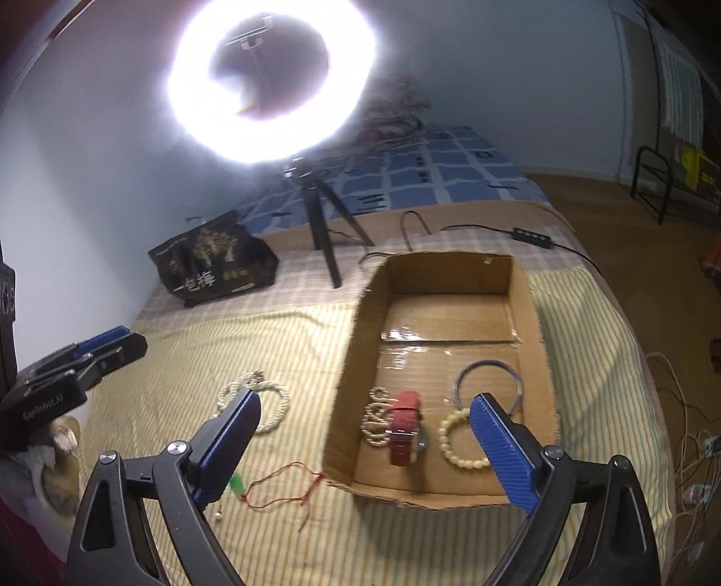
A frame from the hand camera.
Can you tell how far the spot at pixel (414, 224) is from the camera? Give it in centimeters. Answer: approx. 49.4 centimeters
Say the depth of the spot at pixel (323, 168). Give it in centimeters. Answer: approx. 94.8 centimeters
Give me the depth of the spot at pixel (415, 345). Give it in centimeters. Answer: approx. 30.5 centimeters
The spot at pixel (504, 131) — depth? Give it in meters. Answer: approx. 1.186 meters
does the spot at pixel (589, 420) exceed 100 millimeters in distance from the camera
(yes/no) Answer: yes
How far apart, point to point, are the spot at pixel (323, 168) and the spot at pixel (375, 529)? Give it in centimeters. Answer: approx. 107.2 centimeters
